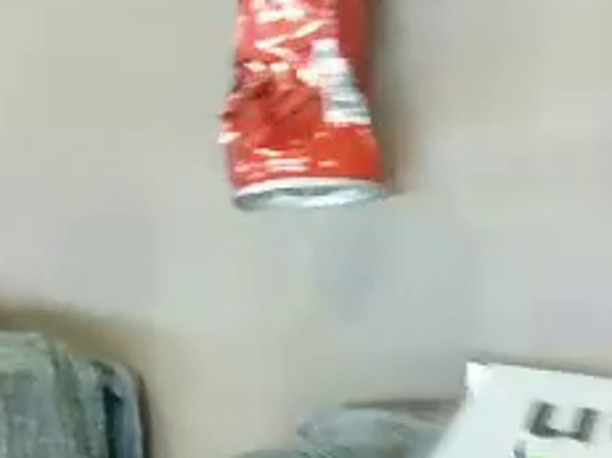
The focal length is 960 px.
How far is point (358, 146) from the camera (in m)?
0.292
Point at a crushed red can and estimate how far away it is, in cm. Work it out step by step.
Pixel: (298, 136)
Endpoints: (235, 28), (365, 17)
Size in pixels = √((365 - 235)² + (28 - 17)²) = 130 px
Physical size ≈ 4.3 cm
Distance from the camera = focal length · physical size / size in pixels = 960 · 4.3 / 130 = 31.8 cm
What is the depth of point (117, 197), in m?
0.377
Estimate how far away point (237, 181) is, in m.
0.306
